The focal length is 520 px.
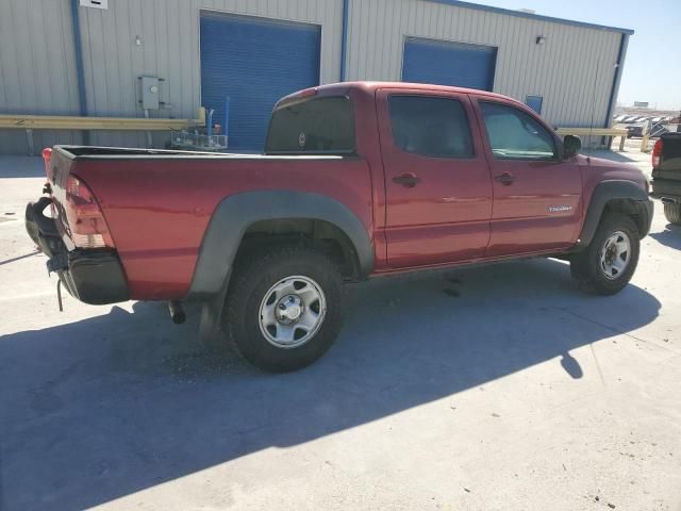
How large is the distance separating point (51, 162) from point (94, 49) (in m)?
12.0

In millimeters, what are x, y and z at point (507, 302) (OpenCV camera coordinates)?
(1566, 445, 4891)

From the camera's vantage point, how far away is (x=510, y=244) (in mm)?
4410

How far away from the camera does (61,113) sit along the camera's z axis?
13570mm

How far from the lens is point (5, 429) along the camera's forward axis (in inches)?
106

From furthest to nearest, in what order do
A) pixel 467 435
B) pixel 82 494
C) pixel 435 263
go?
pixel 435 263 → pixel 467 435 → pixel 82 494

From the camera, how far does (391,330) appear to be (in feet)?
13.7

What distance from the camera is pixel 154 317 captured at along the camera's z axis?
4.23 meters

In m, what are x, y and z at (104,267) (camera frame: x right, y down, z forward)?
(-1.25, 0.06, 2.76)

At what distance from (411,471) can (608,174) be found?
3720 mm

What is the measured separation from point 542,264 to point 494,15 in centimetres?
1599

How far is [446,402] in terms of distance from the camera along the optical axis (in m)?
3.12

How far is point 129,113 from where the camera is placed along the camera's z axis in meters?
14.3

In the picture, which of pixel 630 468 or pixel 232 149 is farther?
pixel 232 149

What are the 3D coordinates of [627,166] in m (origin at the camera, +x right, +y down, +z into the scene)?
(2.82, -0.88, 5.12)

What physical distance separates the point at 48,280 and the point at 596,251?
205 inches

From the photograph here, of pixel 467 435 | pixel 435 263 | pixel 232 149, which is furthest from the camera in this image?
pixel 232 149

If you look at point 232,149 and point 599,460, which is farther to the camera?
point 232,149

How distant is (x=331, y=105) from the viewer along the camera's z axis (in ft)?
12.7

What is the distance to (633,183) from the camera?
199 inches

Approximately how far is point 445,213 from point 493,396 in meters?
1.39

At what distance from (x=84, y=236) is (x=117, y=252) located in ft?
0.59

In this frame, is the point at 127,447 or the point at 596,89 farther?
the point at 596,89
